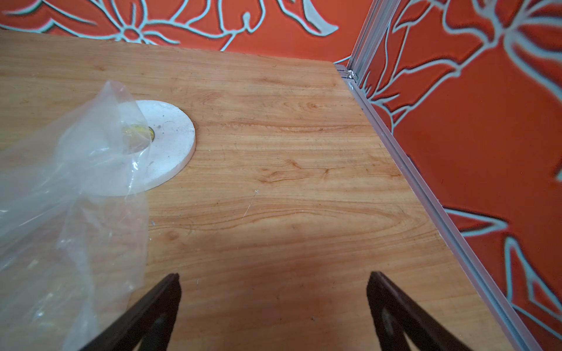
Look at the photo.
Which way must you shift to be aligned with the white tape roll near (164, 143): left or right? left
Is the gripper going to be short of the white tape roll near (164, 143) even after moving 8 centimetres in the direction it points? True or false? true
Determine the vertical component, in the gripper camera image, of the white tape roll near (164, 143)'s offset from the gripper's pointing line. up by 1.9 centimetres
